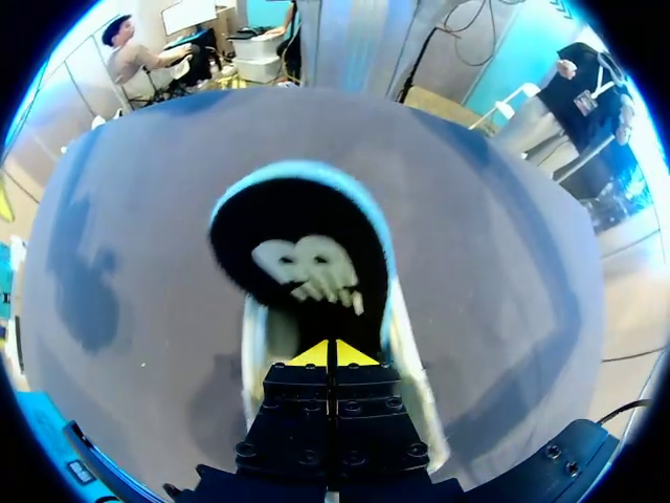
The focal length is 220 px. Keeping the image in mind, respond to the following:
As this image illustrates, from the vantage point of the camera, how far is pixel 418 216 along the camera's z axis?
0.213 meters

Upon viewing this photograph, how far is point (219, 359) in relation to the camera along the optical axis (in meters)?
0.155

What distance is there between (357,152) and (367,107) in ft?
0.331

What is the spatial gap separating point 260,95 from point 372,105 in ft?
0.545

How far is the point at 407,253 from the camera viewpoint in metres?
0.200

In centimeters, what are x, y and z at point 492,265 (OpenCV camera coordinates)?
(18.3, 1.0, 20.8)

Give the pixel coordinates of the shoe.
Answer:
(257, 347)

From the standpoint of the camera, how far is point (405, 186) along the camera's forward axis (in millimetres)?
223

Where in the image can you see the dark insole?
[282,226]

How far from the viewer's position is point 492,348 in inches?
7.06

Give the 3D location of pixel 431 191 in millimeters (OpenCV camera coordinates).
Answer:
(111, -74, 225)

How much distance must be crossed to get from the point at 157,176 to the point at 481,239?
0.399 m

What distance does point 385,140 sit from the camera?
24.1cm

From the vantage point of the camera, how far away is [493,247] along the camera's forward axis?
0.215m

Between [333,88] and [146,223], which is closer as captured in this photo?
[146,223]

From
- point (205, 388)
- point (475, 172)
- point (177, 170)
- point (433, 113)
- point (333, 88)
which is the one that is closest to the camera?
point (205, 388)

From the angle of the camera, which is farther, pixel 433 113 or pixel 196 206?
pixel 433 113

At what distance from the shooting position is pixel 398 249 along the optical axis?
0.200 metres

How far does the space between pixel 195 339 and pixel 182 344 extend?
0.016m
